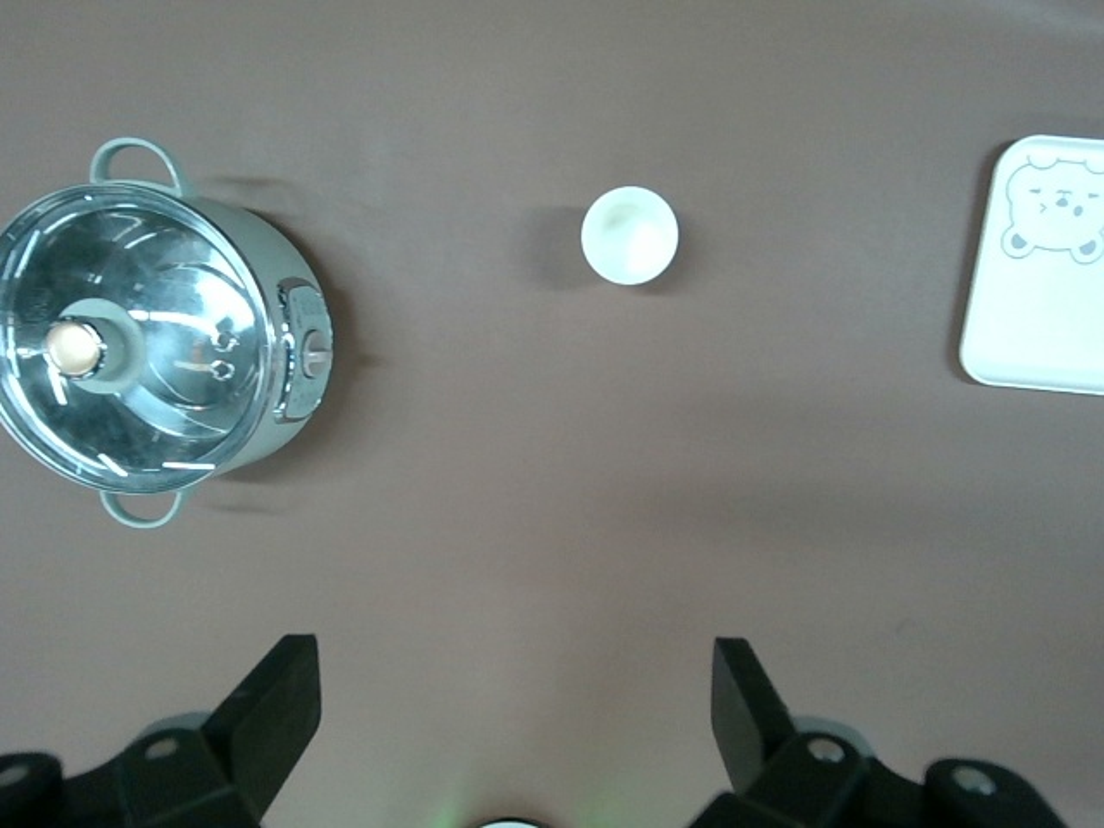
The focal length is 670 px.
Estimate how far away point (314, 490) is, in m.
0.67
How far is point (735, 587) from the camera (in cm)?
67.1
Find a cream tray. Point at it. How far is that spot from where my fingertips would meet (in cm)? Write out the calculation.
Where the fingertips would meet: pixel (515, 674), depth ≈ 16.4 cm
Cream tray: pixel (1016, 337), depth ≈ 61.0 cm
Forward = object depth - fingertip depth = 61.0 - 16.4 = 44.6 cm
Right of the fingertips ≈ 43.3 cm
Down from the fingertips ≈ -14.0 cm
Straight-line distance = √(forward² + right² + down²) = √(44.6² + 43.3² + (-14.0)²) = 63.7 cm
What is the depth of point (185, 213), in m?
0.50
